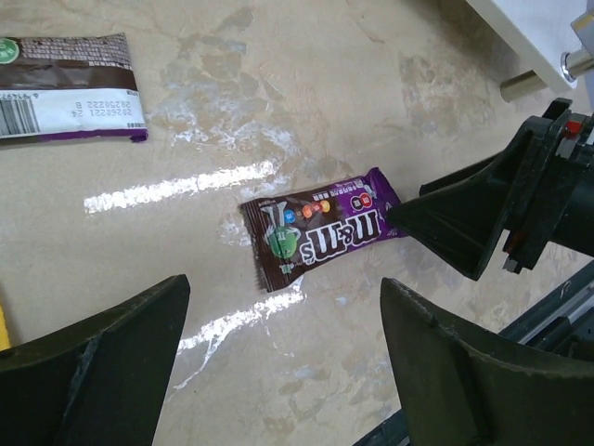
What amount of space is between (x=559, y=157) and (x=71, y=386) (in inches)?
8.73

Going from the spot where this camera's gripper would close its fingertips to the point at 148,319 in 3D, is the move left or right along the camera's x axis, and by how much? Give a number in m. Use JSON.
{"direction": "left", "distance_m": 0.038}

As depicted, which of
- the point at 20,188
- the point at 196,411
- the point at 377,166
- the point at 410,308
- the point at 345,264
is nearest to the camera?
the point at 410,308

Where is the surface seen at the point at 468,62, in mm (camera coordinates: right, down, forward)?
(179, -177, 388)

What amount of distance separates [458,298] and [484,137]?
0.588 feet

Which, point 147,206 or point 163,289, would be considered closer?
point 163,289

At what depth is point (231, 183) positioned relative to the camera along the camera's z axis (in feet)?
0.801

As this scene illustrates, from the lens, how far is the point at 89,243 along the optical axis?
0.655 ft

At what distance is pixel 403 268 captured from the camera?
1.038 ft

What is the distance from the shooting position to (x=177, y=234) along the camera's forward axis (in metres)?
0.224

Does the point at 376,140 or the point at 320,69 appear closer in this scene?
the point at 320,69

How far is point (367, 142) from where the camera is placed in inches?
12.09

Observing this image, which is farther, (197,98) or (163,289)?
(197,98)

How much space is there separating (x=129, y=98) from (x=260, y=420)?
217 mm

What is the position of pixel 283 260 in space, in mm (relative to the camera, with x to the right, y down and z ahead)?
(-13, 23, 245)

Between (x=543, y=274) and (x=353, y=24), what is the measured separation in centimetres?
35.9

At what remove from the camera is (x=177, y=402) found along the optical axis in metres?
0.216

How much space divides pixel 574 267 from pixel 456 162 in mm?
257

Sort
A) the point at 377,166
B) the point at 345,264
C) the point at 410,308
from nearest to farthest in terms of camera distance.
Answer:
the point at 410,308 → the point at 345,264 → the point at 377,166

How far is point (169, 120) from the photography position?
22.7 centimetres

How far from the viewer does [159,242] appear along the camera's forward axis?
8.59 inches

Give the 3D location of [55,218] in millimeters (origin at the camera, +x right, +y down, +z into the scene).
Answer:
(-133, -4, 193)

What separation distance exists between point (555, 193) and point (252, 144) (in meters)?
0.186

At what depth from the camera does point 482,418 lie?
0.220 feet

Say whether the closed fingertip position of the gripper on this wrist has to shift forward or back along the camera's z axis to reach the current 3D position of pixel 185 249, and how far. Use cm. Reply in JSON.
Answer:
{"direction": "forward", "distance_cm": 7.7}

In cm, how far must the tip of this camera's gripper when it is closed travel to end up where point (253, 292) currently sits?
10.3

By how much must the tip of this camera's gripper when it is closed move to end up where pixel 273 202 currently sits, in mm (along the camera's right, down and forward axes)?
(-12, -41, 99)
